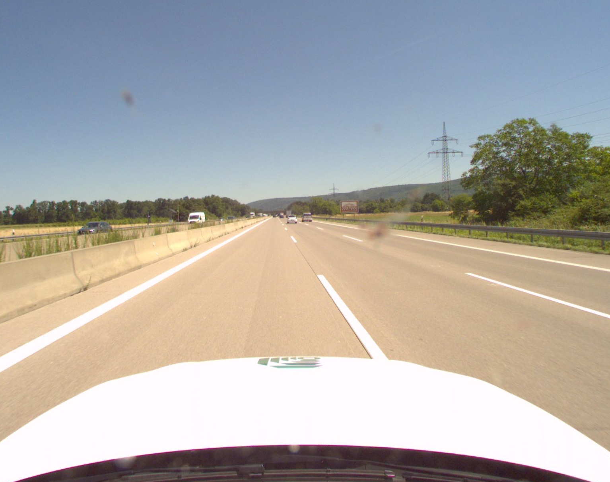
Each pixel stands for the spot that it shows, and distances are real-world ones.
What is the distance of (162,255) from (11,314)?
7.87 m

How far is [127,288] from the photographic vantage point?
26.9 feet

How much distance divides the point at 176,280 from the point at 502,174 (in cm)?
3737

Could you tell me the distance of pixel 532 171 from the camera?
1463 inches

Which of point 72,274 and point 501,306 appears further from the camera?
point 72,274

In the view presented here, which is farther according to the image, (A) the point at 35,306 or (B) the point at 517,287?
(B) the point at 517,287

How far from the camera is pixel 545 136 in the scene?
3668cm

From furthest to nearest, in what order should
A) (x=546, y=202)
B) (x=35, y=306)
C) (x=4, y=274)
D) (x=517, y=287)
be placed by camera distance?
(x=546, y=202) → (x=517, y=287) → (x=35, y=306) → (x=4, y=274)

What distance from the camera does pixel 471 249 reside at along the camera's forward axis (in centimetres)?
1633

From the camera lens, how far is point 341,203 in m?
77.3

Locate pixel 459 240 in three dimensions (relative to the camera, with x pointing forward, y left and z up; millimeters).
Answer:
(22419, -8649, 122)

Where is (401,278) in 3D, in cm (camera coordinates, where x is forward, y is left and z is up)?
(938, -225, -84)

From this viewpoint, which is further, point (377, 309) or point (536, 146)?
point (536, 146)

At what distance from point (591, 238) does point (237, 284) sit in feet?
47.5

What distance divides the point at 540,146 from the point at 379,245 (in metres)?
24.6

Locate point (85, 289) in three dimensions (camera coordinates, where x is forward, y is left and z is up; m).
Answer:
(7.94, 4.63, -1.00)

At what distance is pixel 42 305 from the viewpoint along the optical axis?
256 inches

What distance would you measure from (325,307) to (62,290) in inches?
196

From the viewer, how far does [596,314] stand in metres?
6.03

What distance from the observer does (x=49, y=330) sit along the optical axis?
17.1 feet

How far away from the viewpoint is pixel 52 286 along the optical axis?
6.99 metres

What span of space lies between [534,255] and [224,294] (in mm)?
11585

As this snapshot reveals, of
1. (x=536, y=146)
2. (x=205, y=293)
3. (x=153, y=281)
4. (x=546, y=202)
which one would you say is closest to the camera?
(x=205, y=293)
